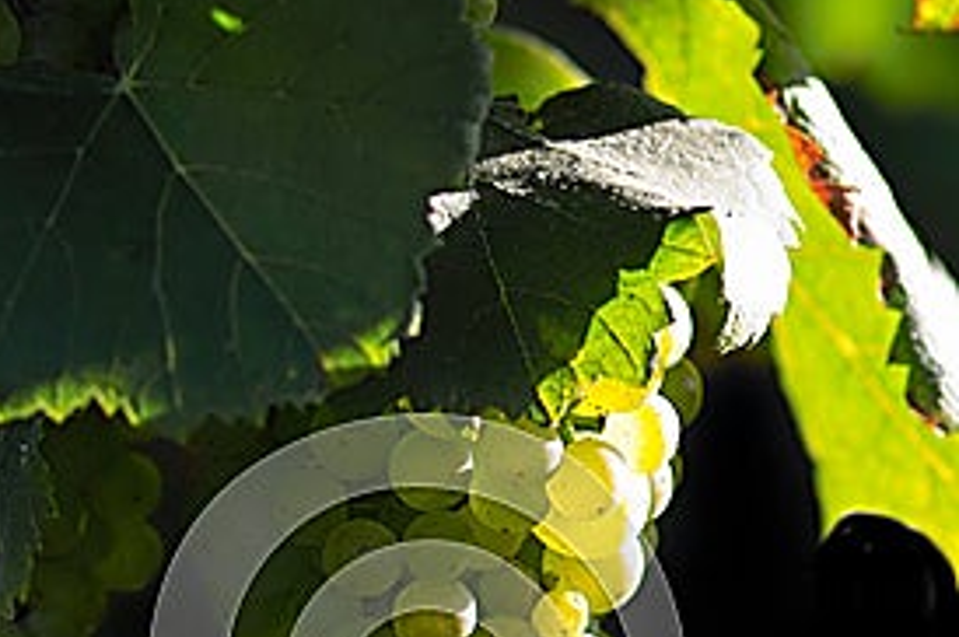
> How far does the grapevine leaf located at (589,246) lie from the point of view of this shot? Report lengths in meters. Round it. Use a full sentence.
From the viewpoint of this photo, the grapevine leaf located at (589,246) is 0.60 m away.
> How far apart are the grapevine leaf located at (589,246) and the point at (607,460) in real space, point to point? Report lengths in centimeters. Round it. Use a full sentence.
Measured point to point, the grapevine leaf located at (589,246) and the point at (607,460) are 3 cm apart.
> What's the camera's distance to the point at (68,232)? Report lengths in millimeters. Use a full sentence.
The estimated depth of the point at (68,232) from the camera is 562 mm.
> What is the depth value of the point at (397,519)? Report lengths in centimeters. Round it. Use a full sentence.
The point at (397,519) sits 61 cm from the camera.
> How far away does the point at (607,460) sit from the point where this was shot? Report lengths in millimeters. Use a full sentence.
From the viewpoint of this photo, the point at (607,460) is 602 mm away.
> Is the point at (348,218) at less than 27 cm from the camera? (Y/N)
N
